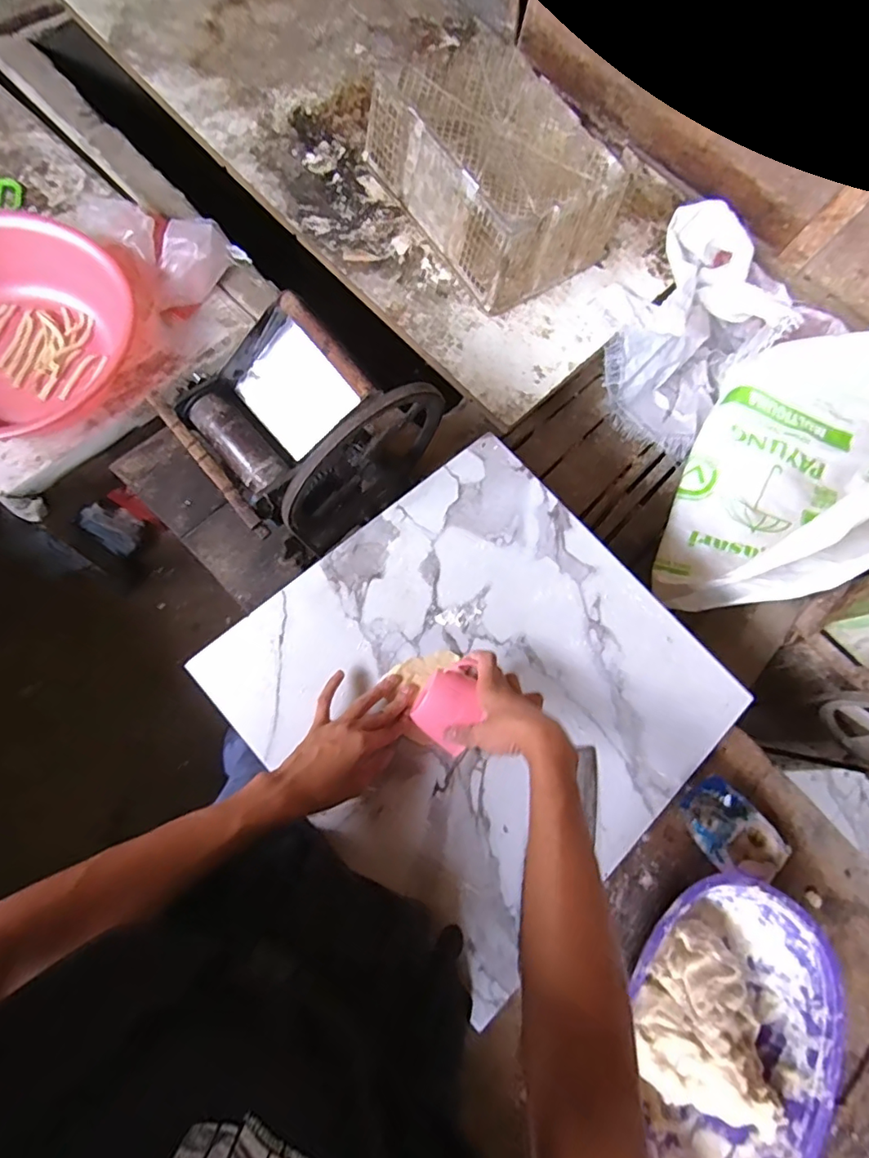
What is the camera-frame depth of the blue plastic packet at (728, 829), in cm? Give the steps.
Edge pixels: (687, 790), (775, 877)
Actual size across the line of sight ≈ 14.4 cm
Size in pixels = √((775 - 687)² + (877 - 790)²) = 124 px
Focal length ≈ 530 px
Distance from the camera = focal length · actual size / size in pixels = 530 · 14.4 / 124 = 61.5 cm
